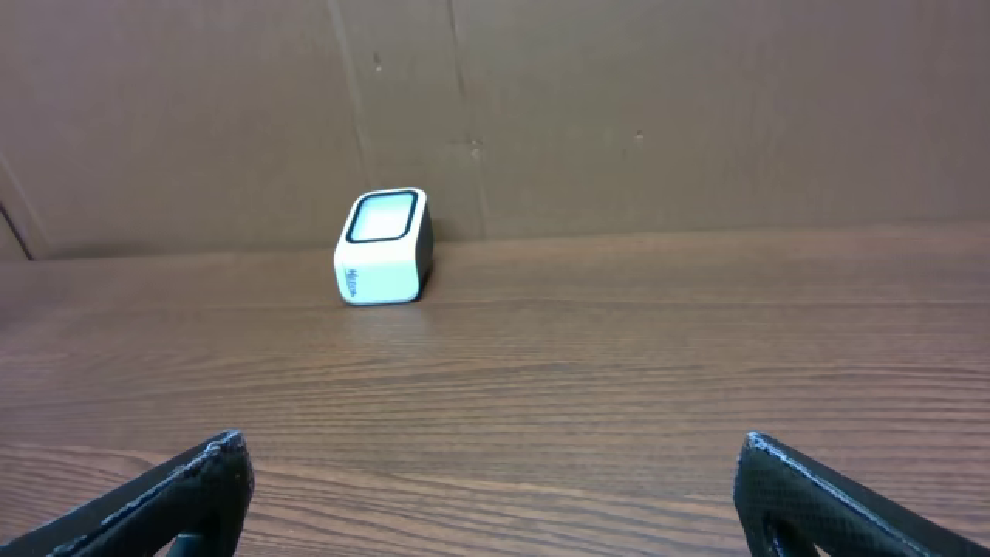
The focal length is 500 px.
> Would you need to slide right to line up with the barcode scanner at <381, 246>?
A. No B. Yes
A. No
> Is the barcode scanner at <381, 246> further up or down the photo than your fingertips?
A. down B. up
B. up
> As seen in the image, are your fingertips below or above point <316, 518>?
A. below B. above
B. above
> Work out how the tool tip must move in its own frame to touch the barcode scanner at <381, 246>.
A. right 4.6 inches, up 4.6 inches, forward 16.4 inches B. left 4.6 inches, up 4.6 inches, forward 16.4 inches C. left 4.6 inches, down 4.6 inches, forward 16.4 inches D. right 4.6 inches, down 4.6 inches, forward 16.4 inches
C. left 4.6 inches, down 4.6 inches, forward 16.4 inches
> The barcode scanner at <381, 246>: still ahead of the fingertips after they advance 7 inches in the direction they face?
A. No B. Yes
B. Yes
